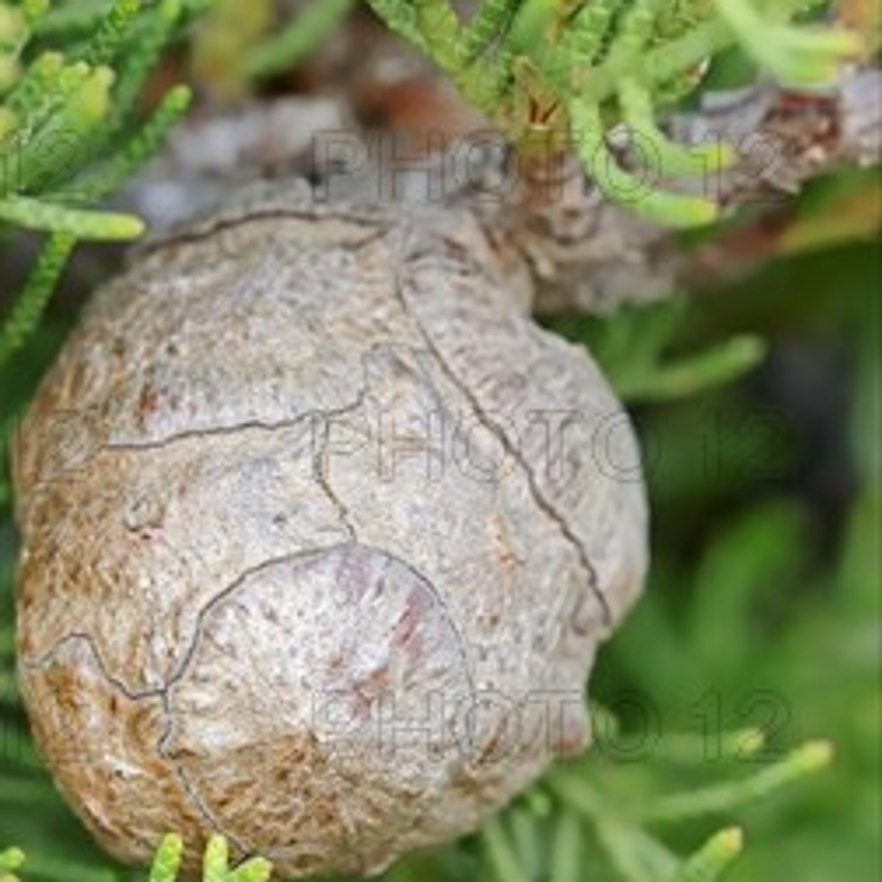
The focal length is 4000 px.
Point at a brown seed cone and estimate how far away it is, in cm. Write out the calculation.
Location: (316, 540)
Edge pixels: (204, 834), (428, 211)
Apparent size = √((428 - 204)² + (834 - 211)²) = 662 px
Actual size ≈ 3.0 cm
Depth = focal length × actual size / apparent size = 4000 × 3.0 / 662 = 18.1 cm
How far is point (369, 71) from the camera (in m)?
0.216
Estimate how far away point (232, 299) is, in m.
0.186
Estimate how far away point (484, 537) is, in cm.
18.2
